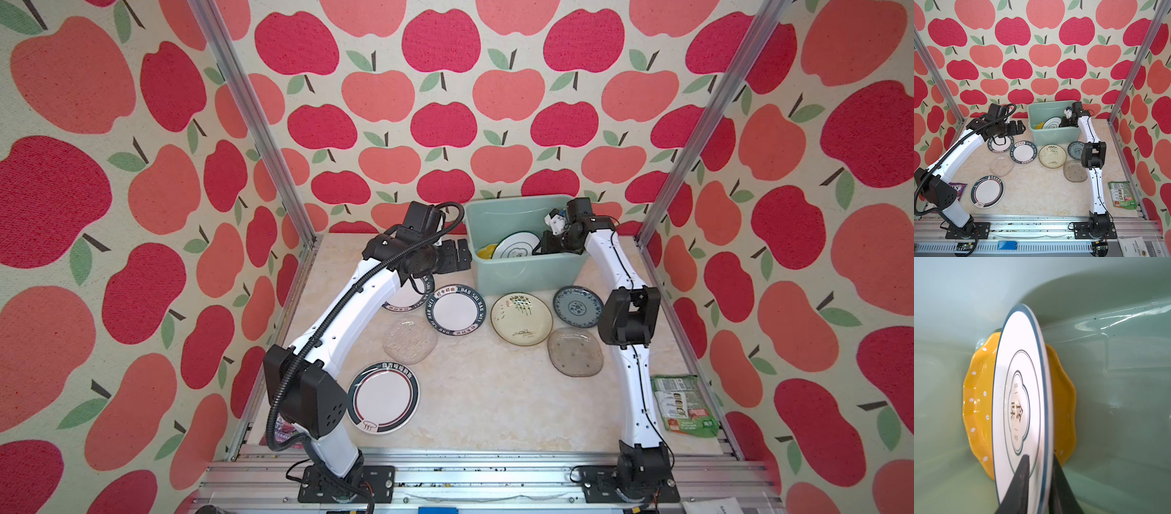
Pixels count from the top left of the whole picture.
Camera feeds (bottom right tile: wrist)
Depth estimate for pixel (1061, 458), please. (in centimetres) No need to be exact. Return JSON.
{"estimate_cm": 15}
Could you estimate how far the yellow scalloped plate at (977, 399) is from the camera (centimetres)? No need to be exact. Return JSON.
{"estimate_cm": 24}
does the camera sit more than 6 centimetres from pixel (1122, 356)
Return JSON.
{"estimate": true}
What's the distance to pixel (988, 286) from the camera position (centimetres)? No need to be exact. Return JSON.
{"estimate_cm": 11}
